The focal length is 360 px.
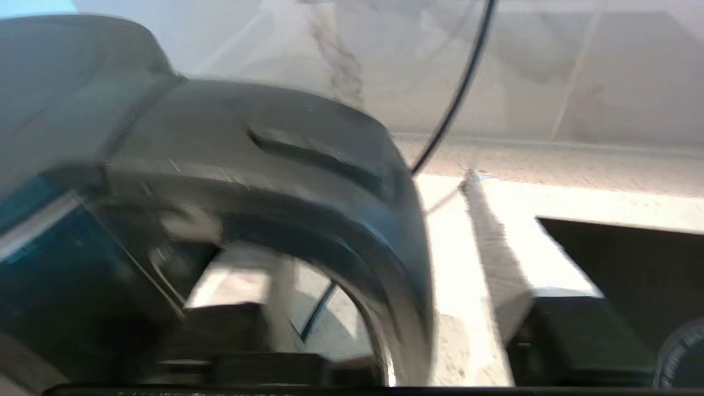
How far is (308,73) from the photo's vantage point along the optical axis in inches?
14.81

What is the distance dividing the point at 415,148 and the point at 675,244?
10.03 inches

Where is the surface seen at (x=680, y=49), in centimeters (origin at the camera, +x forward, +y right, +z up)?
(29.1, 27.2, 12.6)

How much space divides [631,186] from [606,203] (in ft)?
0.116

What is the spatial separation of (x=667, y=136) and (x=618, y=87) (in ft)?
0.255

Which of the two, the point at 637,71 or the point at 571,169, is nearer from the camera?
the point at 637,71

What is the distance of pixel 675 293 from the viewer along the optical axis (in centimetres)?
28.2

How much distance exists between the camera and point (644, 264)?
30.3cm

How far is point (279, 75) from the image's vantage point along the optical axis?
38.5cm

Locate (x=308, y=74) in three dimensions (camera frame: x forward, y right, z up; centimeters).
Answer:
(37.7, -4.6, 13.6)

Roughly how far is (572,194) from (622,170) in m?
0.055

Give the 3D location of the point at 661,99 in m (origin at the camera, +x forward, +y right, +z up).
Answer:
(0.319, 0.282, 0.093)

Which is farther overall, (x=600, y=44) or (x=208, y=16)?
(x=208, y=16)

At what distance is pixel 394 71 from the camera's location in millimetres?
354

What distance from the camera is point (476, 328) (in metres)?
0.278

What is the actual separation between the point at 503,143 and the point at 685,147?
16.8 centimetres

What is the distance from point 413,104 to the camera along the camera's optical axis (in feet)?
1.221

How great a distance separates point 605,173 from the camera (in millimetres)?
363

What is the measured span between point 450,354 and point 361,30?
29.3 centimetres

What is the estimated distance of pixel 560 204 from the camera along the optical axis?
358 mm

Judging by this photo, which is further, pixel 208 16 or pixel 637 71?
pixel 208 16
